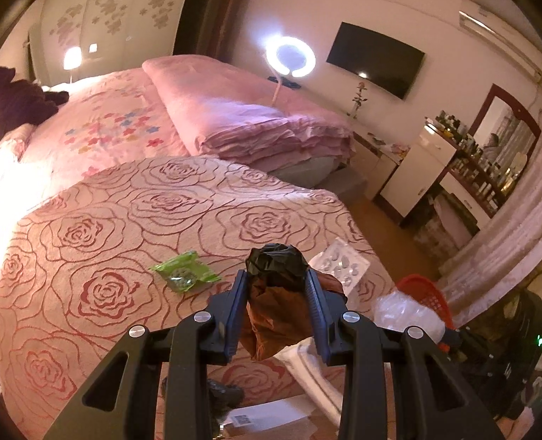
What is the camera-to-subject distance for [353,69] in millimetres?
1611

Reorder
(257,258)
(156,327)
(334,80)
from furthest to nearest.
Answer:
1. (334,80)
2. (156,327)
3. (257,258)

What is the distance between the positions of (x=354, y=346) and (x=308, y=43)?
2.792 m

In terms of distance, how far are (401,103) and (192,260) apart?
2.061 metres

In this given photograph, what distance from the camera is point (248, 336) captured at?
0.120 m

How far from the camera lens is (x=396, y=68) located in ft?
4.302

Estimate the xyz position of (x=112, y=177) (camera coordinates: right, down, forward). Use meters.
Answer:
(-0.278, -0.076, 0.301)

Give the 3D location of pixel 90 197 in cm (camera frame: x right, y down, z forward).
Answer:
(-28.6, -3.6, 25.4)

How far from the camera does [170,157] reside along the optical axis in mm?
382

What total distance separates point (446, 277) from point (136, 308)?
147.2 cm

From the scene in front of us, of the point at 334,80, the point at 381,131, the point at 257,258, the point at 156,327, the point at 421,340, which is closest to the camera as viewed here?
the point at 421,340

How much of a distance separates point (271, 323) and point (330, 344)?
5.3 cm

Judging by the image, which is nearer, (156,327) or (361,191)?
(156,327)

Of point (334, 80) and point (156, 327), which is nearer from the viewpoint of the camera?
point (156, 327)

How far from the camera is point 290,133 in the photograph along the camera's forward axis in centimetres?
72.2

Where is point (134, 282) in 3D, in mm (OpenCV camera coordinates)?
(-148, 67, 196)

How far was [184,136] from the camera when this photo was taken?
0.595 meters

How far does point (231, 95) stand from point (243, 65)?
284.0 cm

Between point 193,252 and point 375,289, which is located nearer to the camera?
point 193,252

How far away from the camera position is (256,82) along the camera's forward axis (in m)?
1.082

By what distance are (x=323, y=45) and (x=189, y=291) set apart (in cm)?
259.6

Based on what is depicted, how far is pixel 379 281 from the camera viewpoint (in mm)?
302

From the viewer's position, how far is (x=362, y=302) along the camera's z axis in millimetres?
268
